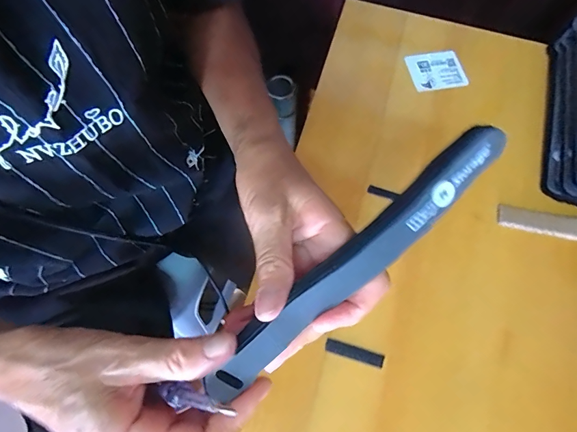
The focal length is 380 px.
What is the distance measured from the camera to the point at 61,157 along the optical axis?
0.790 ft

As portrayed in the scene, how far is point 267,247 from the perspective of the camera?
0.21 metres

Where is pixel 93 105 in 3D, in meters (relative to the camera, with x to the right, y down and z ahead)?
(-0.114, -0.065, 0.225)

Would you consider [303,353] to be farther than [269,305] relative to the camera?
Yes

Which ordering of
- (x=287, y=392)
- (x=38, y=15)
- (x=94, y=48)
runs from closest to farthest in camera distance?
1. (x=38, y=15)
2. (x=94, y=48)
3. (x=287, y=392)

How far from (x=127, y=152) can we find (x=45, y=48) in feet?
0.31

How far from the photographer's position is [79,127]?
8.98 inches

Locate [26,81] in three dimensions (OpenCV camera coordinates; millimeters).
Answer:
(-129, -66, 189)

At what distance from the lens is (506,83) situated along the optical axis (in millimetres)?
432

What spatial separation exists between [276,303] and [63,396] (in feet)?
0.36

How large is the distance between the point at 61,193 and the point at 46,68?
0.11 m

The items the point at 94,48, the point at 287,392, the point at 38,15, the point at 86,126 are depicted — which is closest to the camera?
the point at 38,15

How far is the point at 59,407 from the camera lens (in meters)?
0.18

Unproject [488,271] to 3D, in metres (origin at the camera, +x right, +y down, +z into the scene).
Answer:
(0.176, 0.049, 0.338)

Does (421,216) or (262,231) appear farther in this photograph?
(262,231)

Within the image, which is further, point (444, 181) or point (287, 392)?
point (287, 392)

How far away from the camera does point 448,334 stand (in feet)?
1.04

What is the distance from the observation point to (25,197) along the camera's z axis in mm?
255

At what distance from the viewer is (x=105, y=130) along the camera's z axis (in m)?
0.24

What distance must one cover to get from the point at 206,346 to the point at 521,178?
0.34 metres

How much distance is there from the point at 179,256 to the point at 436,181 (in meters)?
0.42

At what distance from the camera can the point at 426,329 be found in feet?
1.04

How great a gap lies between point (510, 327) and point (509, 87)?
0.876 feet
